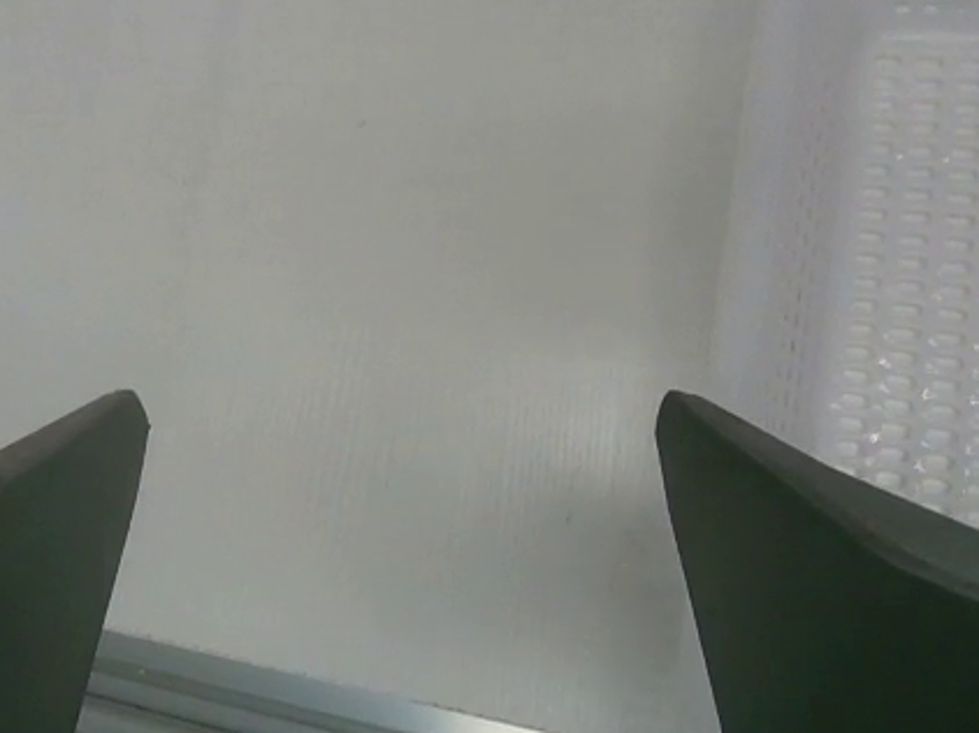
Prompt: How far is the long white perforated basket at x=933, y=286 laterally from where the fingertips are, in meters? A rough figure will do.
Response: 0.21 m to the right to line up with the long white perforated basket at x=933, y=286.

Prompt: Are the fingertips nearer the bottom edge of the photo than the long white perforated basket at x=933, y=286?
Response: Yes.

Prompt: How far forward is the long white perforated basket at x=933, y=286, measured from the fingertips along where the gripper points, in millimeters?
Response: I'd say 151 mm.

